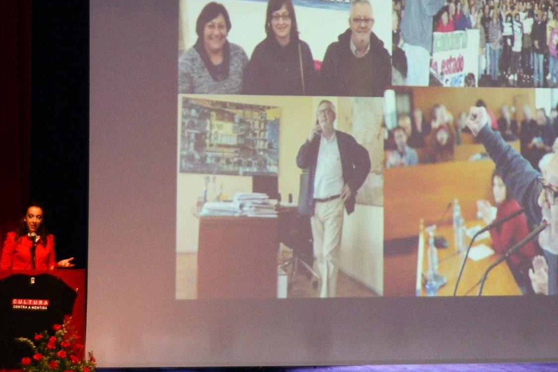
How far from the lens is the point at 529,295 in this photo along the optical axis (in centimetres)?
815

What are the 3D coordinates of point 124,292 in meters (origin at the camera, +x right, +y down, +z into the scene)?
(-1.22, 0.85, 7.93)

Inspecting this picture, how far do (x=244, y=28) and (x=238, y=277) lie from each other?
6.49 ft

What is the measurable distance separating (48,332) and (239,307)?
1759 mm

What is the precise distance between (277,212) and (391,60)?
1.54 metres

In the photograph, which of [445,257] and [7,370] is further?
[445,257]

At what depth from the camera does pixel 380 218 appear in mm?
7967

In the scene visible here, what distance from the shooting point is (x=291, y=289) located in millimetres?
7968

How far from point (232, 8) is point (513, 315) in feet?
11.2

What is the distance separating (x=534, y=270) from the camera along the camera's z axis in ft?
26.6

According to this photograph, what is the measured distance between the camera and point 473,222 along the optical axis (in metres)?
8.05

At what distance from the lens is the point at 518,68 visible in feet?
26.6

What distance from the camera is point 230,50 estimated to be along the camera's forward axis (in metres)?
7.96

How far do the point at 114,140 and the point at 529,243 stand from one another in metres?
3.47

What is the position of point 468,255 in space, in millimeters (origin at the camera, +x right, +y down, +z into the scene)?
(1557, 572, 8078)

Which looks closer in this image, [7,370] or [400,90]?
[7,370]

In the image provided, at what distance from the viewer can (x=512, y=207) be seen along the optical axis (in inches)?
318

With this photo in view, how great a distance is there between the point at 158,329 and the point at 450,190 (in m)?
2.62

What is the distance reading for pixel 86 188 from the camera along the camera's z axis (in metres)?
9.05

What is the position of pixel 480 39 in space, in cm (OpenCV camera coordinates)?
(167, -120, 814)
